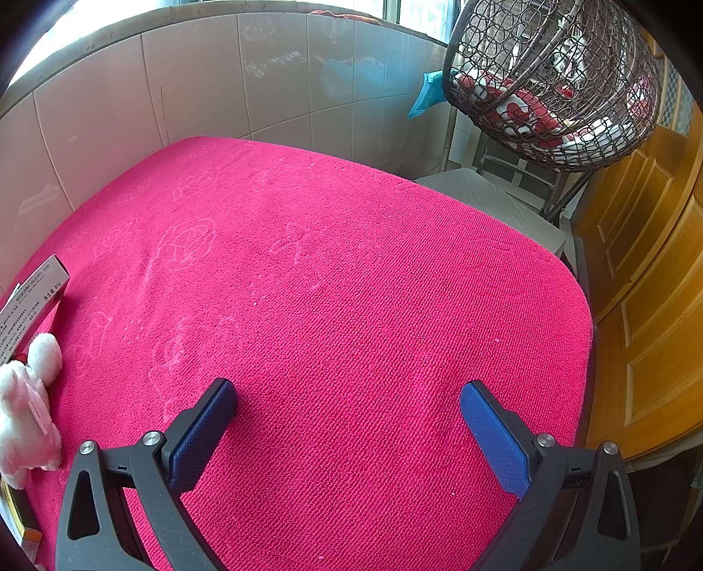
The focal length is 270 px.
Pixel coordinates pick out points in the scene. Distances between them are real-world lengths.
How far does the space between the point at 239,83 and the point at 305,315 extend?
53.5cm

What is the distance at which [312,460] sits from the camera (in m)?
0.096

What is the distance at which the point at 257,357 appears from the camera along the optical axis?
0.124m

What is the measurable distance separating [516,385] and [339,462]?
9.2 cm

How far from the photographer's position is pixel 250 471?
9.2cm

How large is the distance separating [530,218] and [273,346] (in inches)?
45.34

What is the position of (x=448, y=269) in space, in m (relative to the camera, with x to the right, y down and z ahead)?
(0.061, -0.021, 0.156)

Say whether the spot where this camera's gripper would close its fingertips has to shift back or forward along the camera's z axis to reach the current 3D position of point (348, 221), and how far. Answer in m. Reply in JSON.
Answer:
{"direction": "forward", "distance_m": 0.054}

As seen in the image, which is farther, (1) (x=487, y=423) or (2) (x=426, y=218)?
(2) (x=426, y=218)

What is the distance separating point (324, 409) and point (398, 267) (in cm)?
9.1

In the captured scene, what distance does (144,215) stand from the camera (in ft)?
0.688

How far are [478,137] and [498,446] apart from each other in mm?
1824

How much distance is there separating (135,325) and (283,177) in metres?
0.180

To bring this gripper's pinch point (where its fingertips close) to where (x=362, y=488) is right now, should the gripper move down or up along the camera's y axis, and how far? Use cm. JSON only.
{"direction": "down", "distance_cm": 3.7}

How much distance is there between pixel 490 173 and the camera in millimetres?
1455

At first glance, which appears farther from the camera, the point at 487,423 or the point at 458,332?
the point at 458,332

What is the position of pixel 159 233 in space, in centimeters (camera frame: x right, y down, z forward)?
(-16.4, -6.1, 18.8)

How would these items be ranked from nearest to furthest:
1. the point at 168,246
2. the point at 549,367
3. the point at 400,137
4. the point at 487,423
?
the point at 487,423, the point at 549,367, the point at 168,246, the point at 400,137

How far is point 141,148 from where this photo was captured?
0.295 m

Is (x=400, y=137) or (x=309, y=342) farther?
(x=400, y=137)

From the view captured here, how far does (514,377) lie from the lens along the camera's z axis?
0.114 metres

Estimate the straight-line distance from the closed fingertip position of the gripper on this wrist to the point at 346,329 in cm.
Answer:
2.4

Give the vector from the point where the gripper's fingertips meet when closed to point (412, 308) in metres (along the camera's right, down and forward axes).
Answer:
(0.033, -0.034, 0.010)

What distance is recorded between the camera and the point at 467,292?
146 mm

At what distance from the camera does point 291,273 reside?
155 mm

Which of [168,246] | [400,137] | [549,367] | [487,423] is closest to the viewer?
[487,423]

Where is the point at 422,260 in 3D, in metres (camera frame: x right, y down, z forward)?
(0.046, -0.026, 0.160)
